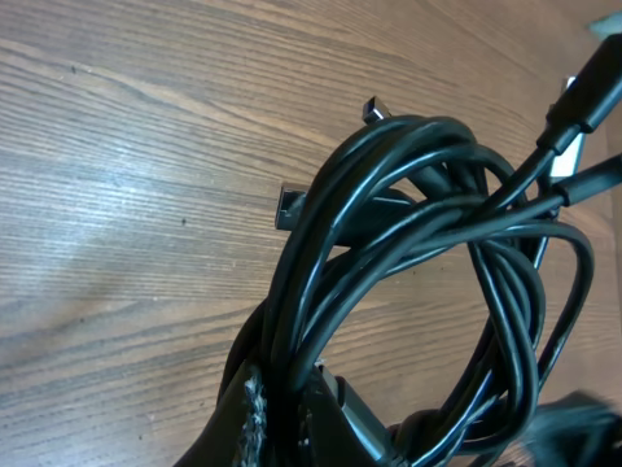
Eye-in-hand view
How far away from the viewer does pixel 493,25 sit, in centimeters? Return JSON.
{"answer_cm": 63.4}
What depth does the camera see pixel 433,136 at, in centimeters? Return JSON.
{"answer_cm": 10.6}
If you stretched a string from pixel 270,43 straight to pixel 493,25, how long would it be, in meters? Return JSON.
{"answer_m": 0.417}
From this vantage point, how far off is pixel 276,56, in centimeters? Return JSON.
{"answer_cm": 38.8}
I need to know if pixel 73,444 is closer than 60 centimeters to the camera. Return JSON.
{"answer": true}
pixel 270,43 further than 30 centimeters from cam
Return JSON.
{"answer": true}
